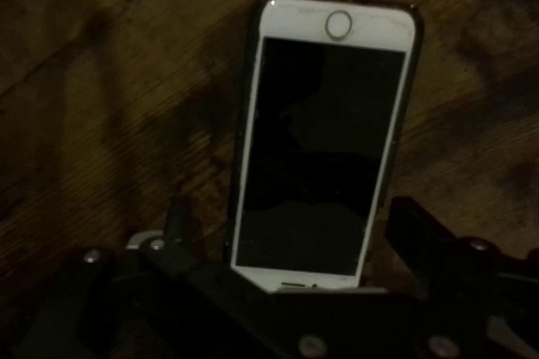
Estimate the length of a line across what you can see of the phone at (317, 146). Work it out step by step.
True size: about 7.2 cm
Endpoints: (236, 136), (392, 156)
Size in the image = sqrt((392 - 236)^2 + (156 - 136)^2) = 157 px
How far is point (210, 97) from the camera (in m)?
0.164
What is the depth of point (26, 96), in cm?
16.4
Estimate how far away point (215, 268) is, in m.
0.095
